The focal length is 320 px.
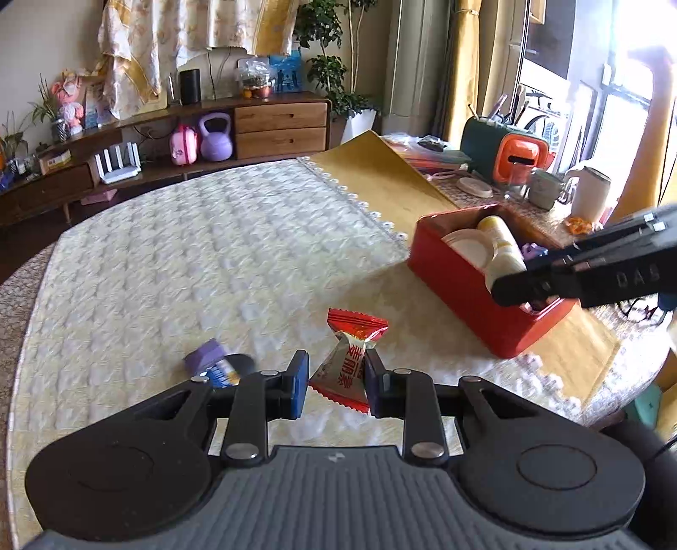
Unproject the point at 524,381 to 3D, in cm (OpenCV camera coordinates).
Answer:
(18.5, 9.7, 25.8)

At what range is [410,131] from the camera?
170.3cm

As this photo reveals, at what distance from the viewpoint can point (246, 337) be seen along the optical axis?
0.29m

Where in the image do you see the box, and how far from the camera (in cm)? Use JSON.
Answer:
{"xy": [457, 279], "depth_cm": 31.4}

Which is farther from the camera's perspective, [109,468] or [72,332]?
[72,332]

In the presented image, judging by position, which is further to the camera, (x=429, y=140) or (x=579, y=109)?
(x=579, y=109)

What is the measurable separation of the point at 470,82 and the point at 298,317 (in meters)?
1.70

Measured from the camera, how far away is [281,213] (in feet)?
1.54

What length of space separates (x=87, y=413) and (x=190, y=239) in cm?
27.5

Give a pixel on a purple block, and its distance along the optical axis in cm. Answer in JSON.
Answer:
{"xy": [205, 354], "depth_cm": 25.1}

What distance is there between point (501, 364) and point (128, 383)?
0.35 metres

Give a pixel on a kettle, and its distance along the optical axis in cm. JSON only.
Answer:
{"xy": [590, 193], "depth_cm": 51.5}

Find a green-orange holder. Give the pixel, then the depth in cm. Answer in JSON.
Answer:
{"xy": [504, 152], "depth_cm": 58.0}

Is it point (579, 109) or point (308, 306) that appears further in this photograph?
point (579, 109)

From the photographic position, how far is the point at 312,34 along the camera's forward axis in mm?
1338

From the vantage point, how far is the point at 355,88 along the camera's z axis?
1639 millimetres

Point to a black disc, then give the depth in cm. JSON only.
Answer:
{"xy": [239, 363], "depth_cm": 25.1}

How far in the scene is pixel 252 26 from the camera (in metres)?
1.26

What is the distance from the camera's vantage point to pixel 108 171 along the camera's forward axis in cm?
139.1

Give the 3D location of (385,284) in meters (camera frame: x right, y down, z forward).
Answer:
(0.057, 0.002, 0.360)

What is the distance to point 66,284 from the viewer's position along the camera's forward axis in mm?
319

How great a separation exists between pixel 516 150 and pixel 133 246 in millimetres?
764
